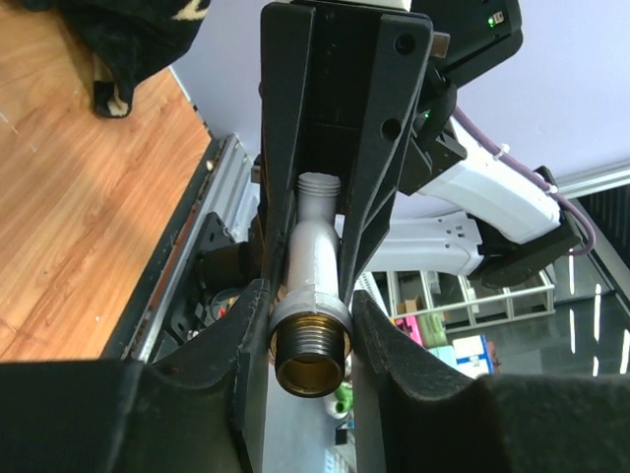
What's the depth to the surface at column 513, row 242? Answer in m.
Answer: 0.453m
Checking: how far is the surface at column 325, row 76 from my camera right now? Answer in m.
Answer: 0.184m
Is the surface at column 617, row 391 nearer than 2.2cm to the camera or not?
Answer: no
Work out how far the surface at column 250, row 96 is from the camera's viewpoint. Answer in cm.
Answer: 70.1cm
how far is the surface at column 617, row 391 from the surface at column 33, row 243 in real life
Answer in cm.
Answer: 37.1cm
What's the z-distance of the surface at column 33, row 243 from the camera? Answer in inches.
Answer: 12.5in
